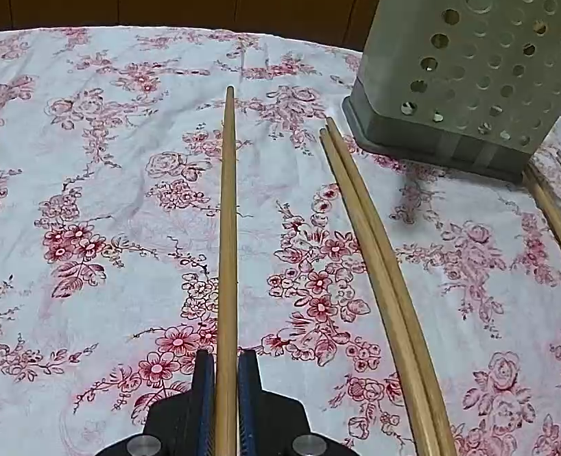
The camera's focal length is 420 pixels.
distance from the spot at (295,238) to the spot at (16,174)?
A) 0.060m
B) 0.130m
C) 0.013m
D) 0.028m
B
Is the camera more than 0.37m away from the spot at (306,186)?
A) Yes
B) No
B
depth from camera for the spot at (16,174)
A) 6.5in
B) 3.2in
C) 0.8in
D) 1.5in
A
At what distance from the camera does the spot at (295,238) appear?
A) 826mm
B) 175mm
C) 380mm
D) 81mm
B
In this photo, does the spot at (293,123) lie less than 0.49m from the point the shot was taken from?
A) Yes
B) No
A
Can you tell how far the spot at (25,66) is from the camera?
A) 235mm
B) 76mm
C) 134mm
A
